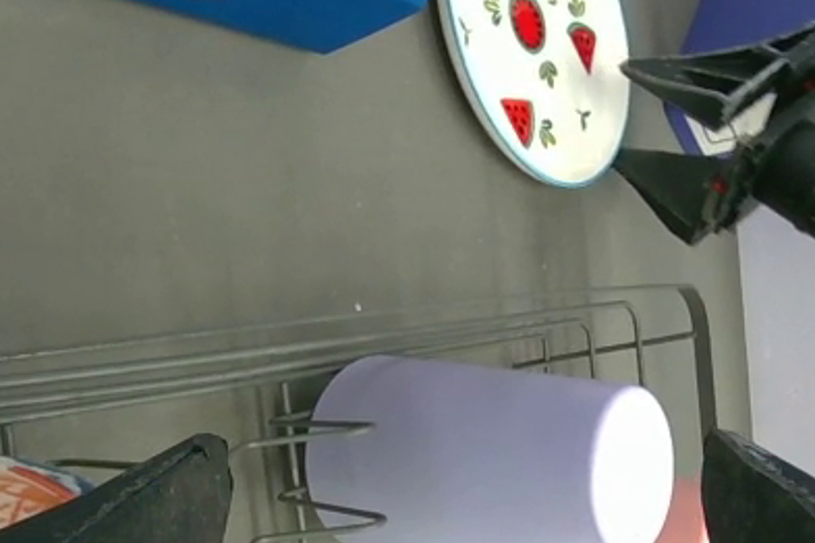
Q: Find the depth of the cups at 488,465.
a) 28.3 cm b) 15.3 cm
A: a)
Q: How much left-right adjustment before the fingers are lined up with the cups at 488,465?
A: right: 0.9 cm
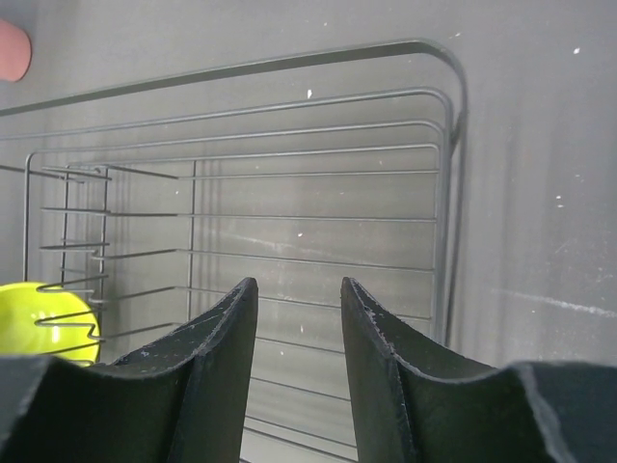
Q: Find the depth of the lime-yellow bowl at 39,318.
a) 23.2 cm b) 16.3 cm c) 33.1 cm
A: c)
Q: How much left-right adjustment before the fingers are lined up with the lime-yellow bowl at 39,318?
a) right: 23.5 cm b) left: 23.5 cm
A: b)
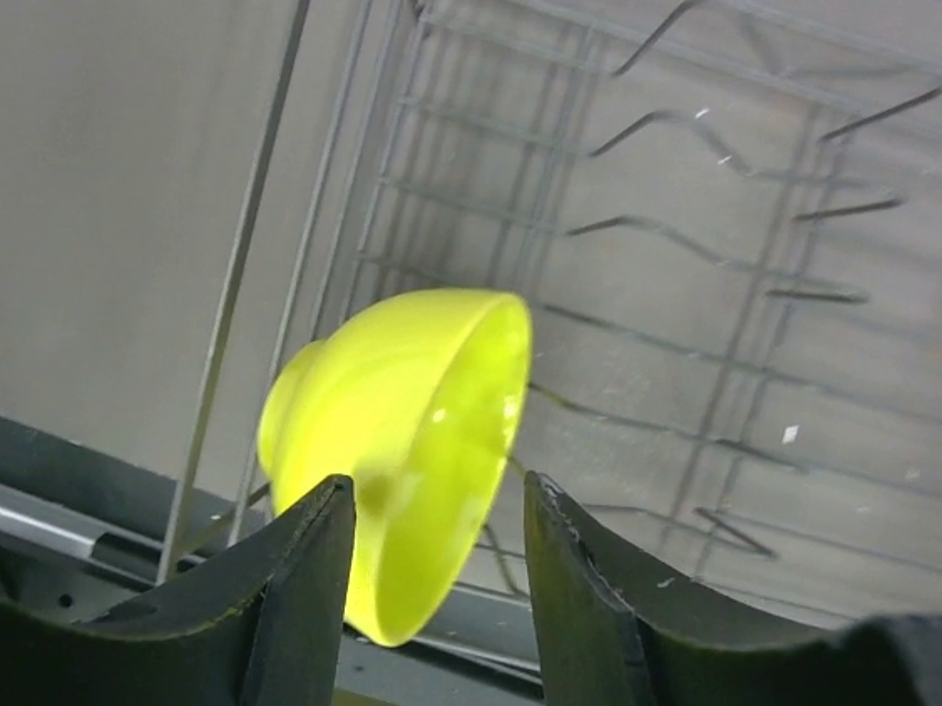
Q: Find the depth of the lime-yellow bowl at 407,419.
a) 36.7 cm b) 23.7 cm c) 15.4 cm d) 9.9 cm
A: c)
Q: How much left-right adjustment before the fingers are lined up with the lime-yellow bowl?
A: left: 0.7 cm
